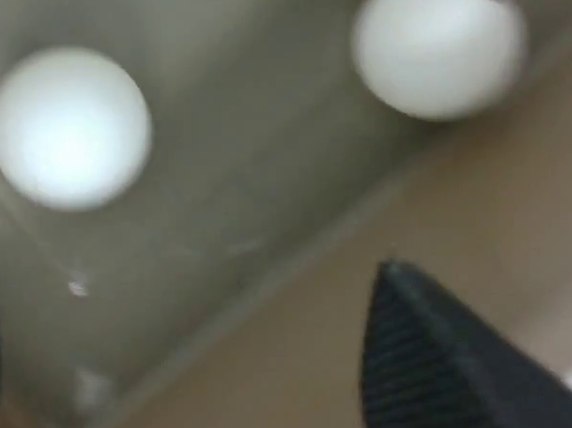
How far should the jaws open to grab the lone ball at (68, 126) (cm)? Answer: Close to 4.0 centimetres.
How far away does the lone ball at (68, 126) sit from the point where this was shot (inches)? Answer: Roughly 7.8 inches from the viewpoint.
